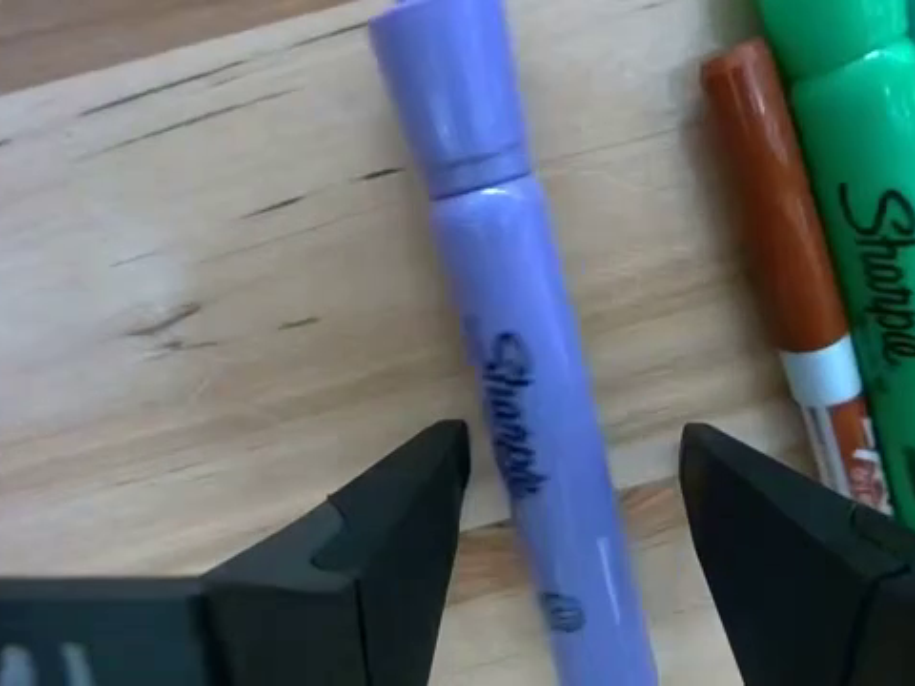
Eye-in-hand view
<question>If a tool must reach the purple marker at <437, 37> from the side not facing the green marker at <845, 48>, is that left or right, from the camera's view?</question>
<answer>Left</answer>
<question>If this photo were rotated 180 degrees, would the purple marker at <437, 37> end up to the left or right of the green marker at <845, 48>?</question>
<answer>Right</answer>
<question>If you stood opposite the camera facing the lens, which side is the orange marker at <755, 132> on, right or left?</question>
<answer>Left</answer>
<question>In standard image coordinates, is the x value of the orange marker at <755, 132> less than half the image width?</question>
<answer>No</answer>
